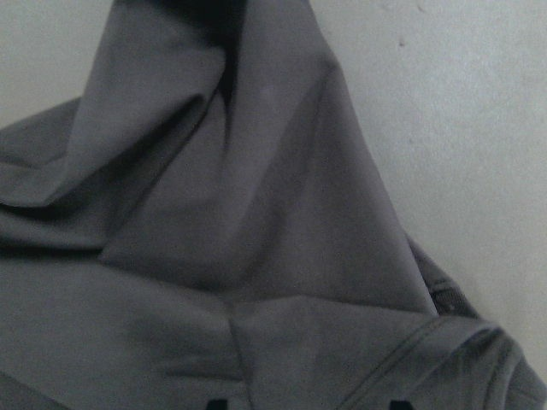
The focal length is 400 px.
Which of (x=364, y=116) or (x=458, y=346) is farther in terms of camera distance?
(x=364, y=116)

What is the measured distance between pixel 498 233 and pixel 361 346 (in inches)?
3.36

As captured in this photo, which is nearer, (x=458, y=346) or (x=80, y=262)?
(x=458, y=346)

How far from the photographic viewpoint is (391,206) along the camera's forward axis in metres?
0.187

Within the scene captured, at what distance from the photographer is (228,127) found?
200 millimetres

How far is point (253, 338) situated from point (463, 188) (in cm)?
12.4

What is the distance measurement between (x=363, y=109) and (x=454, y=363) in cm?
12.5

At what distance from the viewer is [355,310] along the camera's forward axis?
18.7 cm

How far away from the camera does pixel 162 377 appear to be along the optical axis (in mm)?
187

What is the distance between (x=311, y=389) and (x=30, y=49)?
0.725 ft

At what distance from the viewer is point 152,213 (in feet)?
0.638

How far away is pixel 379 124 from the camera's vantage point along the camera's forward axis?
7.71 inches

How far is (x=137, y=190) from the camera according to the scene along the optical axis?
198mm

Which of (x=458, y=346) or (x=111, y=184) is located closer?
(x=458, y=346)

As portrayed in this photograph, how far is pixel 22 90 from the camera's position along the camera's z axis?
20.5 cm

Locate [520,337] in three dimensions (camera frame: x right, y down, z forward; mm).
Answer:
(116, 63, 185)

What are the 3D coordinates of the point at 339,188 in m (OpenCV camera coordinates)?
(0.032, -0.007, 0.193)

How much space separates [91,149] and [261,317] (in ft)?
0.376

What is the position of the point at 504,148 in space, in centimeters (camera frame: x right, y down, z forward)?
(11.2, -2.7, 19.1)

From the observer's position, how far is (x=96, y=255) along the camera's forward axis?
0.197 meters

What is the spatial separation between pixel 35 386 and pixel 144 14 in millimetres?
190
